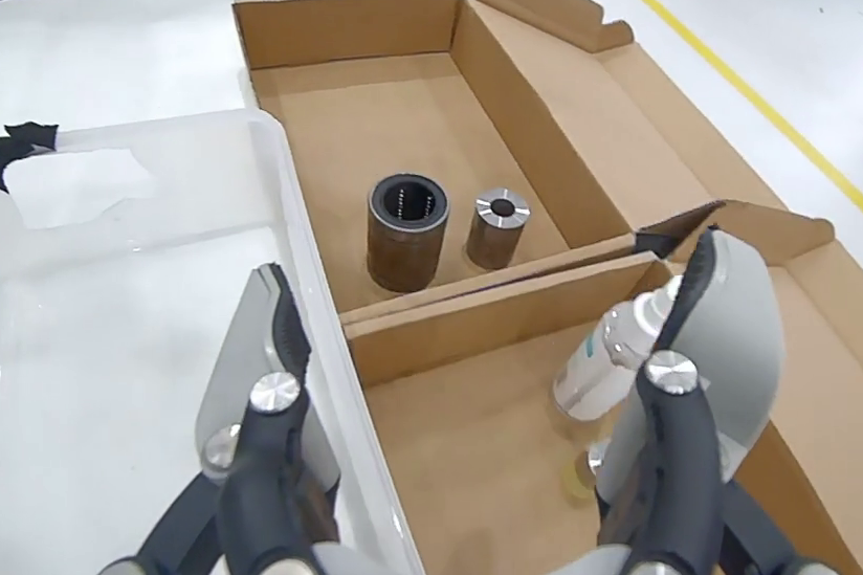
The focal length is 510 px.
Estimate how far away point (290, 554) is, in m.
0.064
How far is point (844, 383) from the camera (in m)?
0.375
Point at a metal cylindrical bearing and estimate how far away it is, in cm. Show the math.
Pixel: (407, 207)
Endpoints: (367, 231), (443, 234)
Size in pixels = √((443 − 367)² + (234 − 231)²) = 76 px
Physical size ≈ 4.7 cm
Distance = focal length × physical size / size in pixels = 510 × 4.7 / 76 = 31.5 cm
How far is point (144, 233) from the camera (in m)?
0.331
